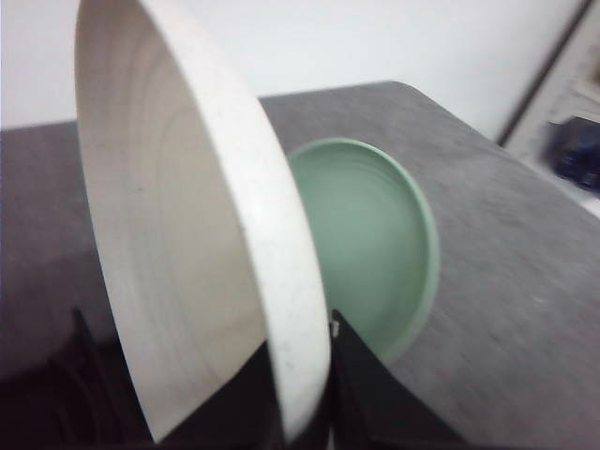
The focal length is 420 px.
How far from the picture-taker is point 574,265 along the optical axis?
599mm

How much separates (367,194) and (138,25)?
24.2 cm

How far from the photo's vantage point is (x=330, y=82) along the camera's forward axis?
0.816 m

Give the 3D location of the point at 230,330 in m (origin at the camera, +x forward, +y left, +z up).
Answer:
(0.188, 0.036, -0.047)

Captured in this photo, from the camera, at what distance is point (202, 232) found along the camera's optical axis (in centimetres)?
19.0

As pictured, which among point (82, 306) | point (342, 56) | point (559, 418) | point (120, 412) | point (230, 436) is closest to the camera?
point (230, 436)

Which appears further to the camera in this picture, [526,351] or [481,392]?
[526,351]

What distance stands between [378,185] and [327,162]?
54 mm

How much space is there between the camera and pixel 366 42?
792 mm

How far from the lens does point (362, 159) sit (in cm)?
36.2

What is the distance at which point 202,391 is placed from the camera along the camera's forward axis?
0.671ft

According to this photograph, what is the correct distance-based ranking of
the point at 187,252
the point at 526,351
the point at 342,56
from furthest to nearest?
the point at 342,56 > the point at 526,351 > the point at 187,252

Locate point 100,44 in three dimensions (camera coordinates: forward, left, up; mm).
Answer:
(170, 84, 72)

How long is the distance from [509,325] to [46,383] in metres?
0.459

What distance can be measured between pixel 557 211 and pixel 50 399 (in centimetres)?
71.9

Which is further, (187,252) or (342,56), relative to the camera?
(342,56)

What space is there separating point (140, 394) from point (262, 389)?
6.82 inches

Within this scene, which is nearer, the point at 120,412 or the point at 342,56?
the point at 120,412

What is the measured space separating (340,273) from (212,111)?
307mm

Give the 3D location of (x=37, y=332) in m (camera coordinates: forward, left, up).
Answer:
(0.362, 0.233, -0.091)

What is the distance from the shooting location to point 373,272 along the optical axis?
355 mm

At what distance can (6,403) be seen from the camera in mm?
304

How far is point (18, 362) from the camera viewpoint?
34.1 centimetres
